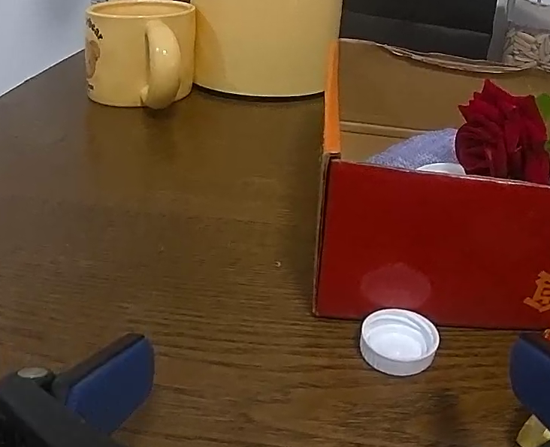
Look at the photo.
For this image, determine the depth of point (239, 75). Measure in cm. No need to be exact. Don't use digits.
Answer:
Forty-six centimetres.
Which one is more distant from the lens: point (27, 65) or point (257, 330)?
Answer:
Point (27, 65).
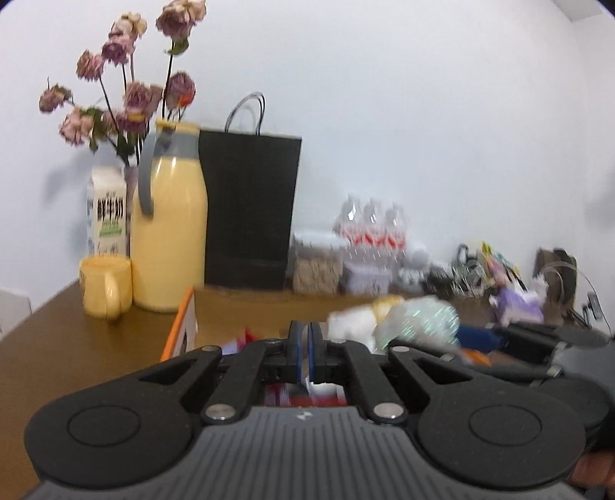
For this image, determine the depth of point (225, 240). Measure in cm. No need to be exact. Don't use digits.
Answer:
Fifty-seven centimetres.
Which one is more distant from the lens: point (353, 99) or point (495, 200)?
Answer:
Point (495, 200).
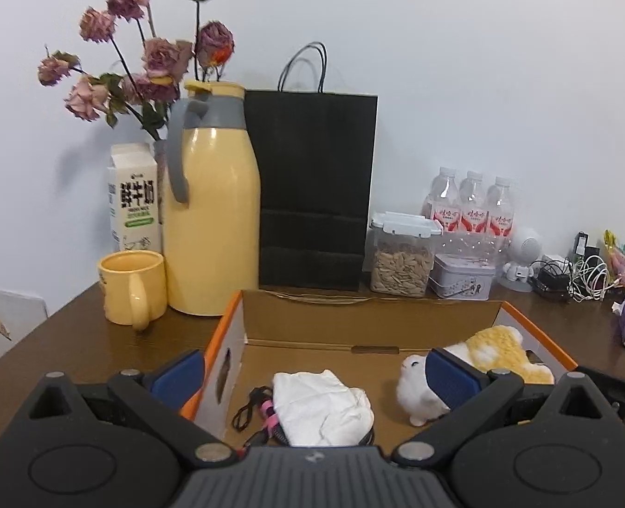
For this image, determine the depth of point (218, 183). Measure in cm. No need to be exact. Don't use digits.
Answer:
Forty-one centimetres.
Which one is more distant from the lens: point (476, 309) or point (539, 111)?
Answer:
Point (539, 111).
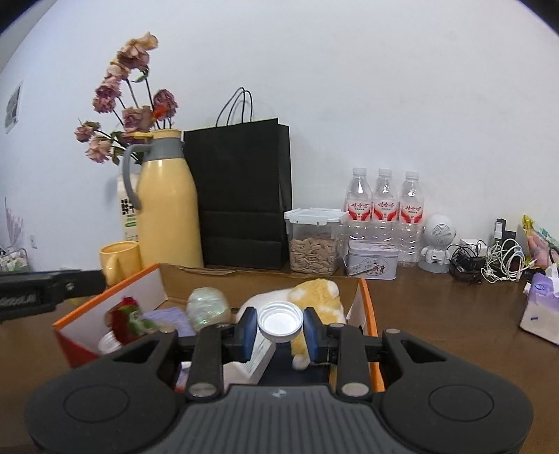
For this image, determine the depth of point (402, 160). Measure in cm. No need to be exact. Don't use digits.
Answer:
Fifty-four centimetres.
